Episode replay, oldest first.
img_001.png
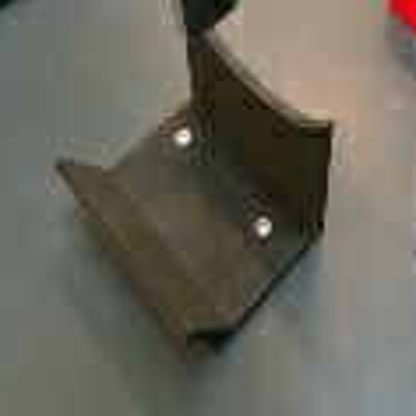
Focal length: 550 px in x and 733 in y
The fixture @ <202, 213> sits 343 mm from the camera.
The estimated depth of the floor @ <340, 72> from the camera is 398 mm.
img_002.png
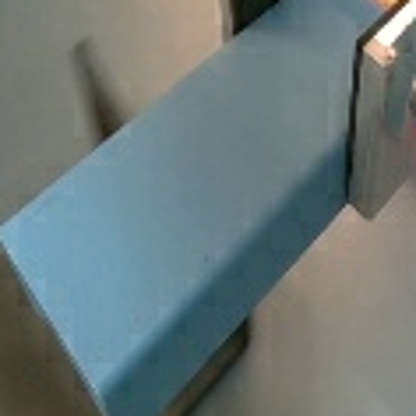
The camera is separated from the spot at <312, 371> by 271 mm.
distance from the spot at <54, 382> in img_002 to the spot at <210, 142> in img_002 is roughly 169 mm
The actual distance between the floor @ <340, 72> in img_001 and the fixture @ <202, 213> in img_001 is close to 138 mm.
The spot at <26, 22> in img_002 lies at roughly 408 mm from the camera.
